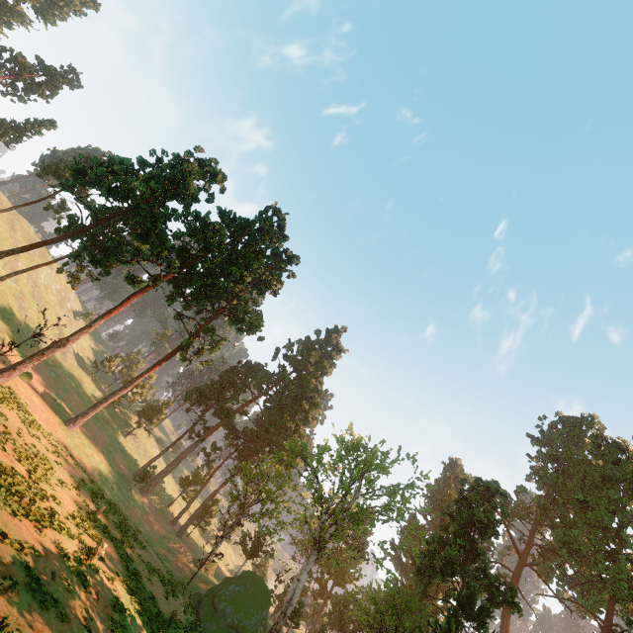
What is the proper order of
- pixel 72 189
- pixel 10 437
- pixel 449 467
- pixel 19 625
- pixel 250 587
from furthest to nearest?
pixel 449 467, pixel 72 189, pixel 250 587, pixel 10 437, pixel 19 625

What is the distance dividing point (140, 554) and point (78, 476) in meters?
7.72

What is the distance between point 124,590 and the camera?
16219 mm

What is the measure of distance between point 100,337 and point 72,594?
3205 inches

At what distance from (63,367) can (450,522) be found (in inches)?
2304

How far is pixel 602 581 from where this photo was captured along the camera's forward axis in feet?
114

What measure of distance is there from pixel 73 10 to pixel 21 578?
356ft

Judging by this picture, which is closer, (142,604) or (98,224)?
(142,604)

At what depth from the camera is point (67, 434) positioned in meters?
32.3

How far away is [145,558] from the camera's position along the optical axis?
934 inches

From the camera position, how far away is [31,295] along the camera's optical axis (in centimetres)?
5541

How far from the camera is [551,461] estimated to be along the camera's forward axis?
4909cm

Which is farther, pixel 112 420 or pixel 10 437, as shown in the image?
pixel 112 420

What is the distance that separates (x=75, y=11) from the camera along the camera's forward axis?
71.5 m

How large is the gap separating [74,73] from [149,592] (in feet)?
273

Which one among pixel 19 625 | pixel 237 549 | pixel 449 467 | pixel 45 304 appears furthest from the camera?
pixel 237 549

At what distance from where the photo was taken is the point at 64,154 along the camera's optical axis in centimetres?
7494

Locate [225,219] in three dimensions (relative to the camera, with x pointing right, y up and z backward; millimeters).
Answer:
(-12294, 13092, -42531)

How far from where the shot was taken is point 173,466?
45.9m

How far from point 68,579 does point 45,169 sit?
61.9 m

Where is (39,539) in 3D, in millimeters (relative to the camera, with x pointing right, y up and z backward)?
(-11320, -9100, -12914)

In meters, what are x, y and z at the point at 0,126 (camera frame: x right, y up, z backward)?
(-53.70, 32.35, -53.78)

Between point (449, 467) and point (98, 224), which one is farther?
point (449, 467)
